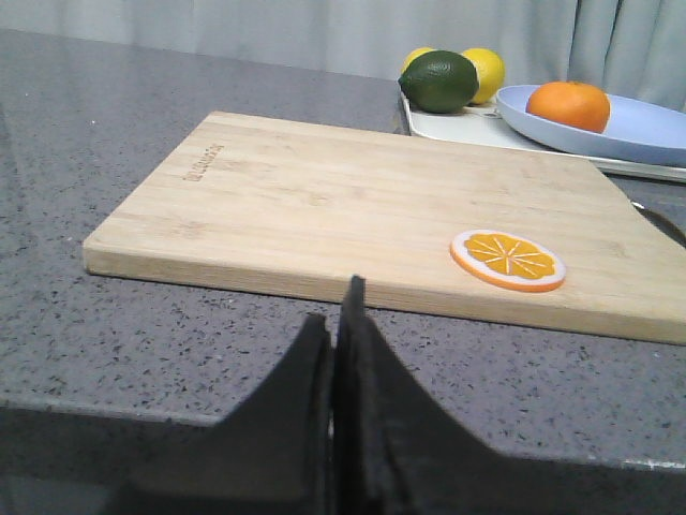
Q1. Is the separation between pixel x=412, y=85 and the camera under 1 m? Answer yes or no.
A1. yes

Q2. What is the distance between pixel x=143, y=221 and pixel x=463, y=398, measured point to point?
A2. 0.177 m

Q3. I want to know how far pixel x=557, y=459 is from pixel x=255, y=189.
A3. 0.216 m

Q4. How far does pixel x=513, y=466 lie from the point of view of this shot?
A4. 0.066 m

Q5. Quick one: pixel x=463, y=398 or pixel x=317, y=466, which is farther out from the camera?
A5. pixel x=463, y=398

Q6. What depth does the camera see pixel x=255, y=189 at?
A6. 0.323 m

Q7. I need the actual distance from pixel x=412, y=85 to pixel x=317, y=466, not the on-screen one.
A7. 0.551 m

